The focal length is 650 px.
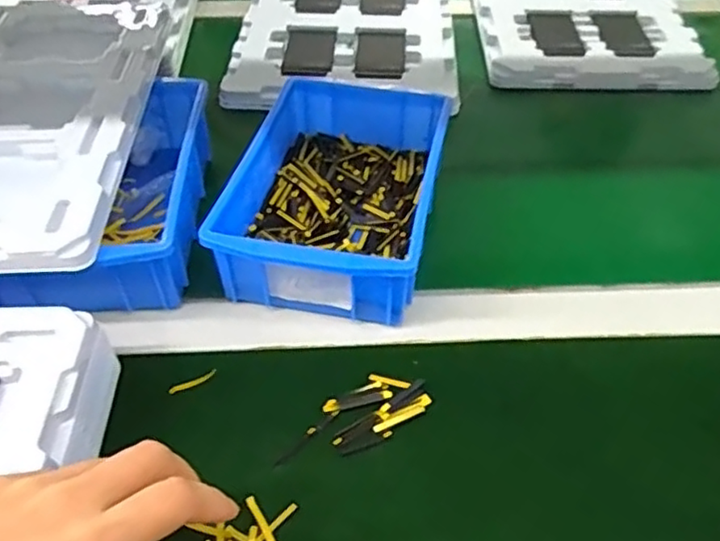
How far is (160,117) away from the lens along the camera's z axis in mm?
518

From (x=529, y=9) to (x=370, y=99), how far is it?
11.71 inches

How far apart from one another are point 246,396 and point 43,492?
14.8 cm

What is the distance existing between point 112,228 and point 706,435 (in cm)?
40.5

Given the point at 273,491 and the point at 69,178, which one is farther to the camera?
the point at 69,178

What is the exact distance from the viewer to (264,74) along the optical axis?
0.612 metres

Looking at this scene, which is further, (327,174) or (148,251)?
(327,174)

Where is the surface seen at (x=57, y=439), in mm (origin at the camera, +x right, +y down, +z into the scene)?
(-148, 83, 321)

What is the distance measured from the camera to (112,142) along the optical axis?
42.7 centimetres

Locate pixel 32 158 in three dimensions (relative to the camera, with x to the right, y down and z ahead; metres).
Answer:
(-0.213, -0.073, 0.424)

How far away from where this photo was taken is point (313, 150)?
0.529m

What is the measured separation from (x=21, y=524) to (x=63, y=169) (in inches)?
9.35

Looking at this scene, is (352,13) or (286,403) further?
(352,13)

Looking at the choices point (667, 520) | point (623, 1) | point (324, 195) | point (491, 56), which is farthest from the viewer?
point (623, 1)

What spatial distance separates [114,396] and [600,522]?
280 millimetres

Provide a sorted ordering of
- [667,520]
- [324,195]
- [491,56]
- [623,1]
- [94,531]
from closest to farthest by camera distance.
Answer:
[94,531] < [667,520] < [324,195] < [491,56] < [623,1]

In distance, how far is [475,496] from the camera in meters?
0.343

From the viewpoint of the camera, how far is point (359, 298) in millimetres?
407

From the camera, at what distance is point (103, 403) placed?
0.371m

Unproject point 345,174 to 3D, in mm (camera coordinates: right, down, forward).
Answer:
(-11, -75, 505)

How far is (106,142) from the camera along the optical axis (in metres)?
0.425

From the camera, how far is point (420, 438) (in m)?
0.368
